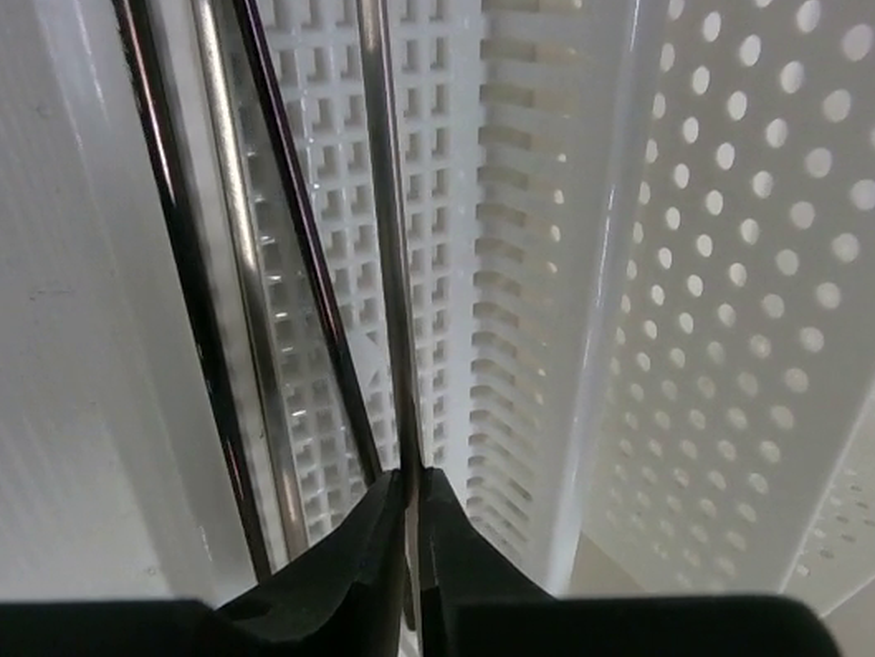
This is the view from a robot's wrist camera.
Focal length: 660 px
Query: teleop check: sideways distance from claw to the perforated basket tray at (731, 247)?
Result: 6.4 centimeters right
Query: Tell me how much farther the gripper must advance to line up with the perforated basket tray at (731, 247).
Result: 2.5 centimeters
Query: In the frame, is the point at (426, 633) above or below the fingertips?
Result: below
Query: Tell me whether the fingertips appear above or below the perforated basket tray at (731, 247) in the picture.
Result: below
